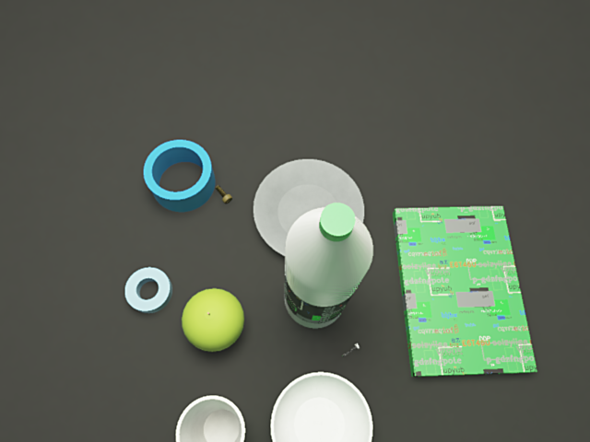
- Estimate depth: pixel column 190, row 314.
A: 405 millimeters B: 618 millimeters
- B
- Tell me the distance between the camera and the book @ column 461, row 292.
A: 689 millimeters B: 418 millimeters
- A
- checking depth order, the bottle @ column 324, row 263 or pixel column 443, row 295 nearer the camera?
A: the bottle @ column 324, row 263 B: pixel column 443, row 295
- A
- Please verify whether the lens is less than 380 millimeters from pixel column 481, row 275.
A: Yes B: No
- B
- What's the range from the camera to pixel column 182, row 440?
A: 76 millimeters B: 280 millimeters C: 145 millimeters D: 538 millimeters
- D
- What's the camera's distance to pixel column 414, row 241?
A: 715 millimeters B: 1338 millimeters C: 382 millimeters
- A
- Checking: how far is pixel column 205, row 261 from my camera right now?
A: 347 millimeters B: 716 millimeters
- B
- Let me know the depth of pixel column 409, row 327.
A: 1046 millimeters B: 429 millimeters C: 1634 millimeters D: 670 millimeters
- D
